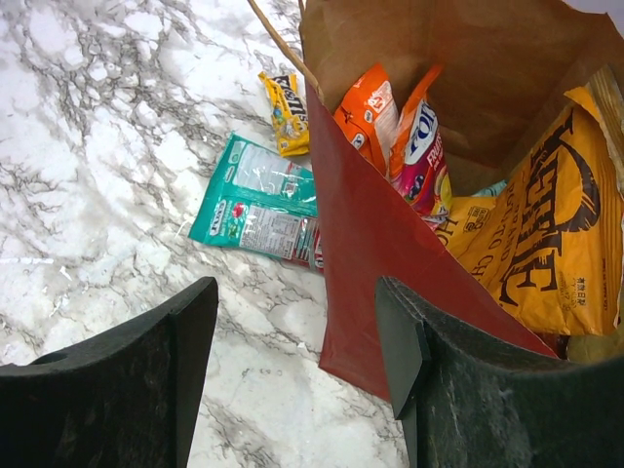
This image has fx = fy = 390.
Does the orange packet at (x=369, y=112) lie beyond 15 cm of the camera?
Yes.
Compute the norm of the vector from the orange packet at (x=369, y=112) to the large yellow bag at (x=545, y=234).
Around 19.4 cm.
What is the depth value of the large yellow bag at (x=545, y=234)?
Close to 23.4 cm.
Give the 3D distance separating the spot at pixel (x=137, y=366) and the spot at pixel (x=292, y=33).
Looks like 56.4 cm.
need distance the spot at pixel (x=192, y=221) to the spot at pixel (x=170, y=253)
4.5 cm or so.
